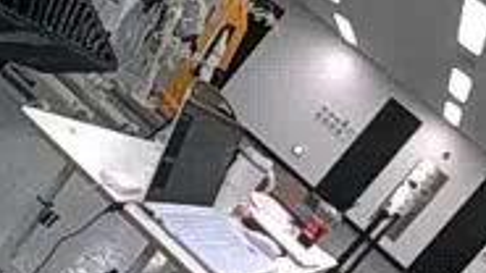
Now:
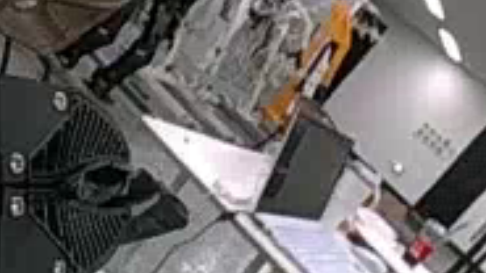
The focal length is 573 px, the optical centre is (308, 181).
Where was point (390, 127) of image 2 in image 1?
[289, 109]
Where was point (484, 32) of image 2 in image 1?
[378, 18]
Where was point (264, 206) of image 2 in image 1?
[152, 195]
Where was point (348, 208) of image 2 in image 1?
[241, 194]
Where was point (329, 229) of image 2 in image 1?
[223, 215]
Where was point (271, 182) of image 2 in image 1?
[160, 172]
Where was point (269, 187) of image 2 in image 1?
[157, 177]
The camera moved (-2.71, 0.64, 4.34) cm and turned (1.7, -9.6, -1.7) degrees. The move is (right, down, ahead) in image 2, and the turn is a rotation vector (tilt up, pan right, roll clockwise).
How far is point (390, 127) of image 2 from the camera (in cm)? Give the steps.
Same point in image 1: (289, 109)
Lens distortion: small
Corrected for the turn = (289, 109) rotated by (-1.7, 9.6, 1.7) degrees = (387, 127)
Shift in x = 387 - 390 = -3 px, too small to triangulate
Depth by eye: about 919.2 cm
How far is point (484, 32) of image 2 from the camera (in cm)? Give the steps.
Same point in image 1: (378, 18)
Lens distortion: small
Corrected for the turn = (378, 18) rotated by (-1.7, 9.6, 1.7) degrees = (482, 34)
Shift in x = 482 - 484 = -2 px, too small to triangulate
Depth by eye: about 713.5 cm
